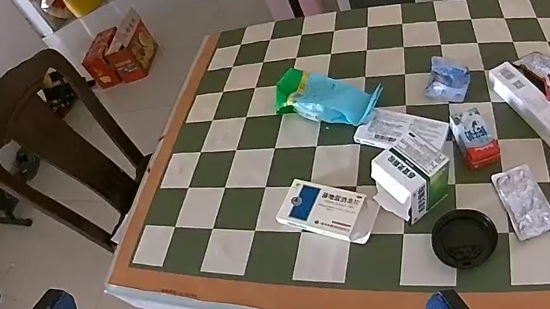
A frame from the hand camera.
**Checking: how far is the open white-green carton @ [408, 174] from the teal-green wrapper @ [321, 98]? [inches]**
10.0 inches

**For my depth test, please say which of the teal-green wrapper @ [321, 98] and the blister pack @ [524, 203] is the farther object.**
the teal-green wrapper

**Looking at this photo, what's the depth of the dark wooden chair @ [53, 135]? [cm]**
104.5 centimetres

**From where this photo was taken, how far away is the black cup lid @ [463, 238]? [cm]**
49.0 centimetres

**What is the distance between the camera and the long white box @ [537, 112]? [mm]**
518 millimetres

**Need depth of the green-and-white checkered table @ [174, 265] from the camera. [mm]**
644 millimetres

